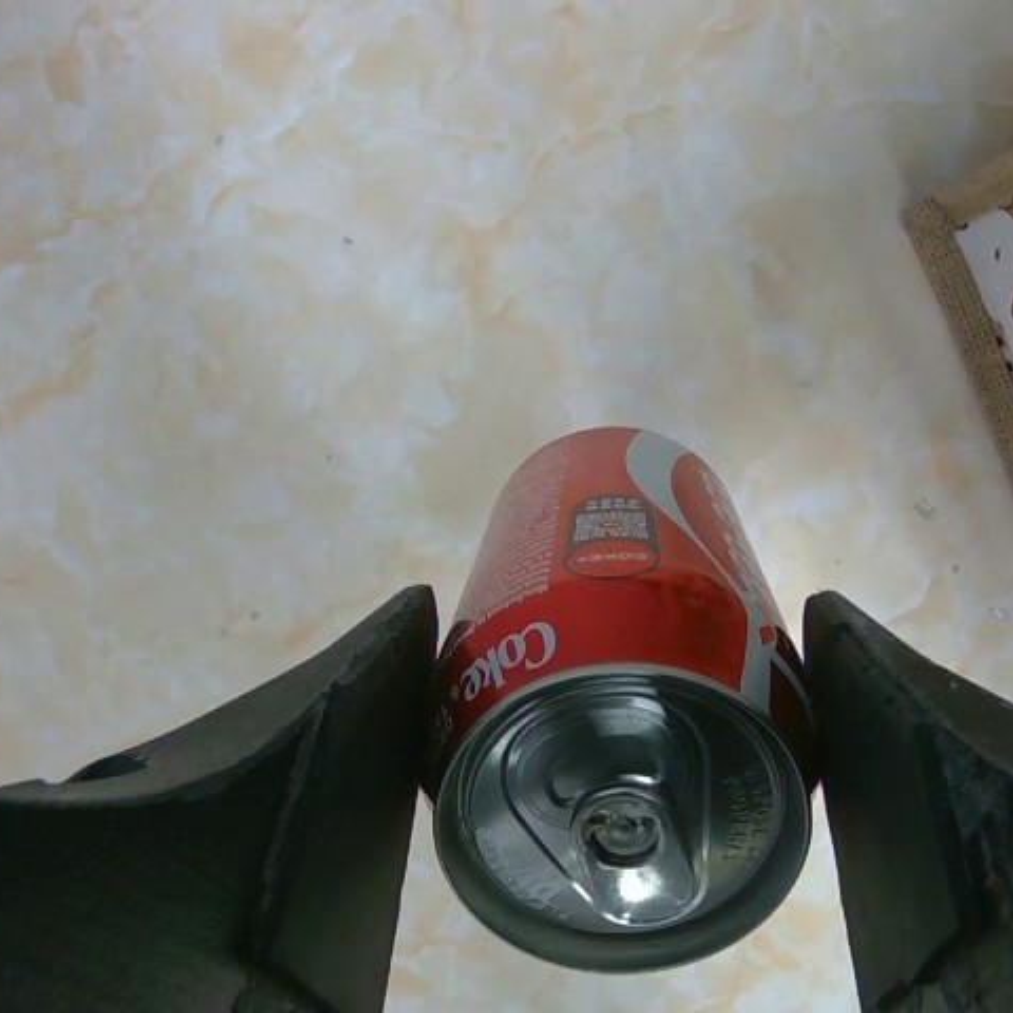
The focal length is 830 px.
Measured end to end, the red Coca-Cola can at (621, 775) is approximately 3.9 inches.
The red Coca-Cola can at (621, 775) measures 2.2 inches across.
